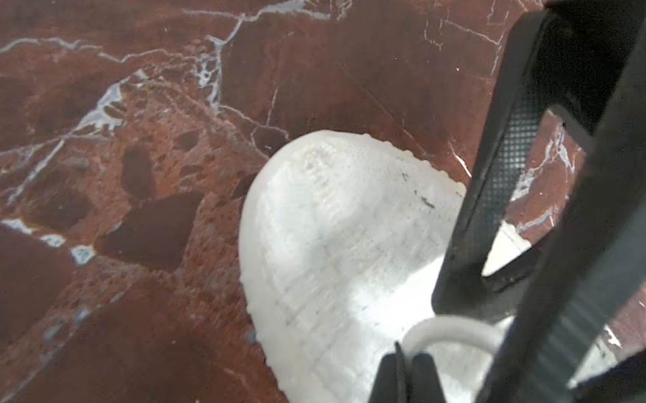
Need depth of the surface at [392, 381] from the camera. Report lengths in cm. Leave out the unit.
8.7
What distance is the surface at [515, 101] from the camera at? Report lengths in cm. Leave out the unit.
9.5
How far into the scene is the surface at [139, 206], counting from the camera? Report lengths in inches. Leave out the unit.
6.4
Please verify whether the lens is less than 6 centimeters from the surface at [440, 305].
No.
